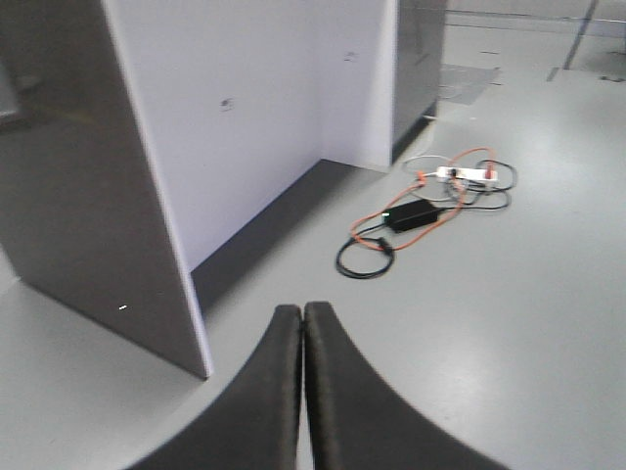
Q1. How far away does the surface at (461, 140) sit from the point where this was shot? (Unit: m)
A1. Around 2.206 m

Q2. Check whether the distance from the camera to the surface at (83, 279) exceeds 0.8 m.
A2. Yes

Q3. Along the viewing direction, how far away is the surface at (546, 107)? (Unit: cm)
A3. Around 246.7 cm

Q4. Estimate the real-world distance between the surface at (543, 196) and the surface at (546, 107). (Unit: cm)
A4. Around 89.5 cm

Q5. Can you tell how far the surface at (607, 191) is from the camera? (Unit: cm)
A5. Around 180.4 cm

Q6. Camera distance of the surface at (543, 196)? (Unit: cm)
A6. Around 179.3 cm

